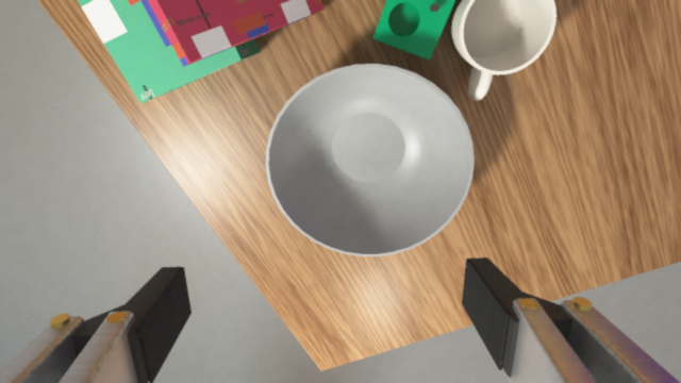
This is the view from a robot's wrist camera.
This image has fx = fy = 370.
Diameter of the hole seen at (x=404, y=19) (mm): 28 mm
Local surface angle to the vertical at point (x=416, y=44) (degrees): 90°
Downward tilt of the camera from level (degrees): 64°
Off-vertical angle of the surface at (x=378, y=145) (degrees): 90°
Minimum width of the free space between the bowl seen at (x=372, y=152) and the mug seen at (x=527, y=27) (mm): 24 mm
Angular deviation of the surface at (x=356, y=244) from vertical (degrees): 19°
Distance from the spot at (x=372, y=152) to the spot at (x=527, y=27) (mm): 186 mm
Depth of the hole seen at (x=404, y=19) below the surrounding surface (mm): 19 mm
